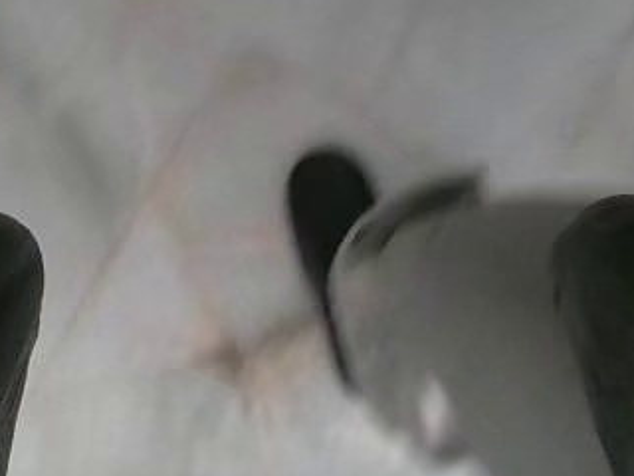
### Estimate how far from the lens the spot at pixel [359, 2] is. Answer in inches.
About 22.4 in.

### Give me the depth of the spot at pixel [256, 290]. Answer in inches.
It's about 23.7 in away.

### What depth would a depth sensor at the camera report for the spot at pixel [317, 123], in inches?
23.0 in or so.

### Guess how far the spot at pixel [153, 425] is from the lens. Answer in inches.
Looks like 24.3 in.

